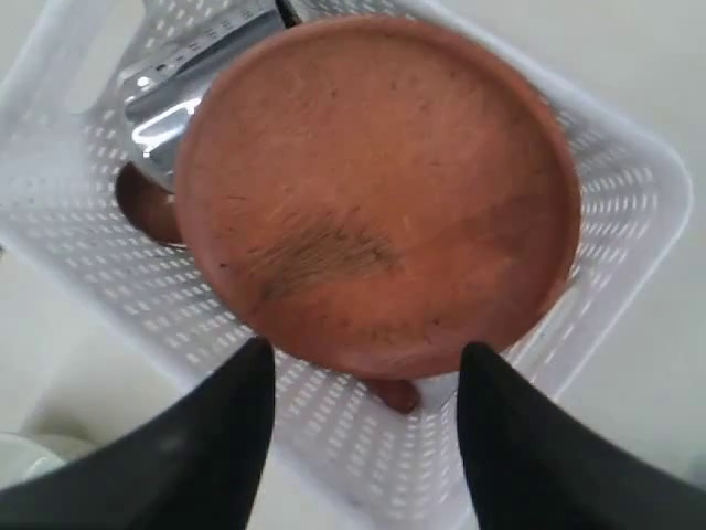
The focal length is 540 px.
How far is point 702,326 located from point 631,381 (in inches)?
1.44

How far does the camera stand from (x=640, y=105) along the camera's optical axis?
0.753 feet

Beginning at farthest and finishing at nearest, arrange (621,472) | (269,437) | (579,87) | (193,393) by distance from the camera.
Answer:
(579,87)
(269,437)
(193,393)
(621,472)

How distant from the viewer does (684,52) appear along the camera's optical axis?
22.6cm

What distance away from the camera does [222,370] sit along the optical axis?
0.324 ft

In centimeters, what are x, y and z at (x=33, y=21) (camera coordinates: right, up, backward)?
(-16.8, 11.7, -29.0)

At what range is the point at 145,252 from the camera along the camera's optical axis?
0.913ft

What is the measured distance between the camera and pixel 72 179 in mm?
288

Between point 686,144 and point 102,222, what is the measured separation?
27.4cm

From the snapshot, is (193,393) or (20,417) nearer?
(193,393)

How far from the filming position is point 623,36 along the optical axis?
230 millimetres

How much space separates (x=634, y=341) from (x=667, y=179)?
0.228 feet

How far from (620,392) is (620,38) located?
15.0cm

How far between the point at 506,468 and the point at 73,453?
26.1 centimetres

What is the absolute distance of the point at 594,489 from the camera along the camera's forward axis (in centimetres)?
6.4

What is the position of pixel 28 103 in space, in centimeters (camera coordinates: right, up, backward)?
(-17.1, 7.4, -29.0)

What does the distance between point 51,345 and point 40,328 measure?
11 mm

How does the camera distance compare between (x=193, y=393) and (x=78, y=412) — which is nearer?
(x=193, y=393)

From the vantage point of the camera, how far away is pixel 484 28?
24.5 cm

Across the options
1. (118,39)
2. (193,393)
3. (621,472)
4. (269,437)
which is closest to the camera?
(621,472)

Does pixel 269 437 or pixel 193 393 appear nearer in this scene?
pixel 193 393

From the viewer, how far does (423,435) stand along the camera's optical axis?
0.825ft

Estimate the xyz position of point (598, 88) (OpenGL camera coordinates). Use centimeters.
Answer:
(10.5, 6.5, -23.3)
